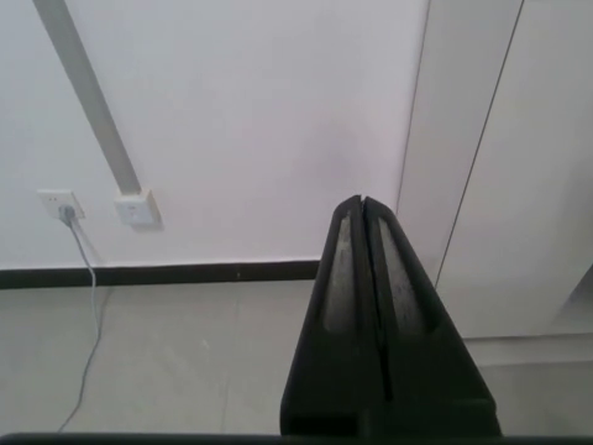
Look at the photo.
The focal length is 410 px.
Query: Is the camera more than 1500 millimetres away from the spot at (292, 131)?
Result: No
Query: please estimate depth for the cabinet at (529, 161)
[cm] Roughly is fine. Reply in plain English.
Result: The depth of the cabinet at (529, 161) is 40 centimetres.
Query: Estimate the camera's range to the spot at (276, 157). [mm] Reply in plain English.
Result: The depth of the spot at (276, 157) is 678 millimetres.
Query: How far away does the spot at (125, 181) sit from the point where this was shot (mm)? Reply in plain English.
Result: The spot at (125, 181) lies at roughly 697 millimetres from the camera.
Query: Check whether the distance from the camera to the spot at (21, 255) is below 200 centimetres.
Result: Yes
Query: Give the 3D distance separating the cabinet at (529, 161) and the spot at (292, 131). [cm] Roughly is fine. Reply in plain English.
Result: A string stretched from the cabinet at (529, 161) to the spot at (292, 131) would measure 36 centimetres.
